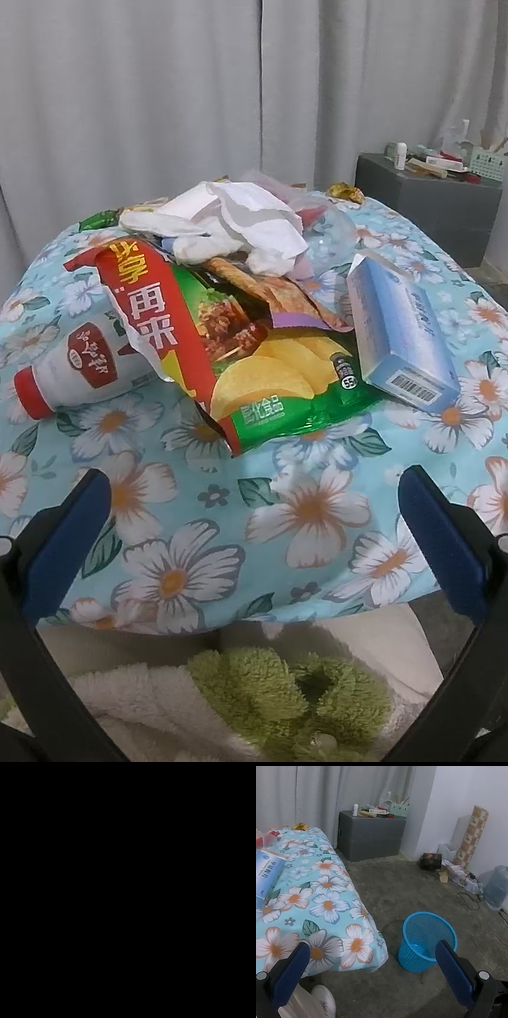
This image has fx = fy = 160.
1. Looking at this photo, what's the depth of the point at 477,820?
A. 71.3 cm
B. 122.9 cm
B
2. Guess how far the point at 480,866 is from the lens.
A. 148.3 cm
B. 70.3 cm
A
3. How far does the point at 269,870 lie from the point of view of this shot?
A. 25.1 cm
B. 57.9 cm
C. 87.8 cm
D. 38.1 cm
A
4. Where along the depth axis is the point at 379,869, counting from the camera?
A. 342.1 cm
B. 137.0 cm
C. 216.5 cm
B
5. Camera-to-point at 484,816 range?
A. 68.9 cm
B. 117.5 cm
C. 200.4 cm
B
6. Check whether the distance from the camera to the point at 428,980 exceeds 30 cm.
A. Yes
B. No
A
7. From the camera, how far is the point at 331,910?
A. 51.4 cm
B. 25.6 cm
B
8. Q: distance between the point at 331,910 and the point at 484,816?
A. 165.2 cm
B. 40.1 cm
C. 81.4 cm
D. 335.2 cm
A
